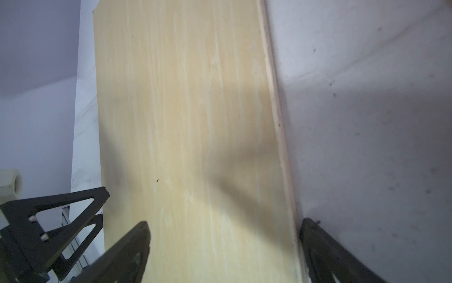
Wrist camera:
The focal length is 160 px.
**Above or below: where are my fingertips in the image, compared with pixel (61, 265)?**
above

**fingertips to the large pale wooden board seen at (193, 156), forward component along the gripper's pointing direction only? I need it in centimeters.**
6.2

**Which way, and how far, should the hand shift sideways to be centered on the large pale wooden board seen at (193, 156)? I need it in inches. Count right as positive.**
-1.1

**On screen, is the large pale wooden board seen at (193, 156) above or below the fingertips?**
above

